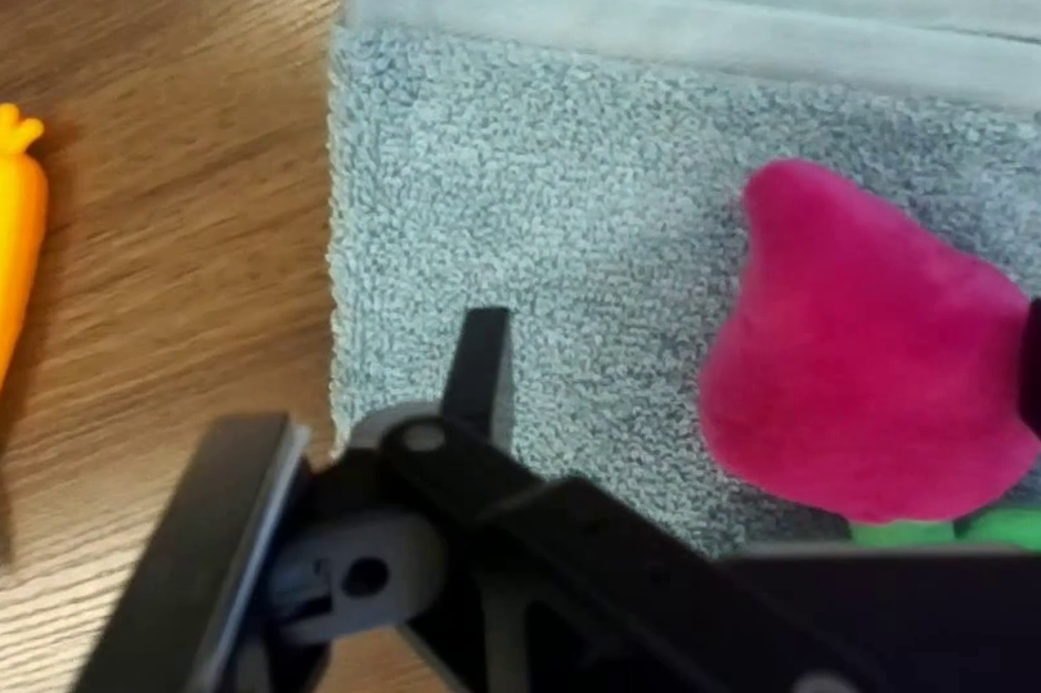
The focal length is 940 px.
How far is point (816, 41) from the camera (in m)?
0.190
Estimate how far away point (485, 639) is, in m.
0.107
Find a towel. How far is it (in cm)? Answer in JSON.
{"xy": [583, 71], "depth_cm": 19.8}
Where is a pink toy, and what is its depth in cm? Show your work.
Position in the image: (862, 363)
Edges: (844, 515), (915, 224)
Size in the image = √((915 − 844)² + (515 − 224)²) = 300 px
Physical size ≈ 5.4 cm
Distance from the camera = focal length × physical size ÷ size in the image = 940 × 5.4 ÷ 300 = 16.9 cm
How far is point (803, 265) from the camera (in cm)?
16.6
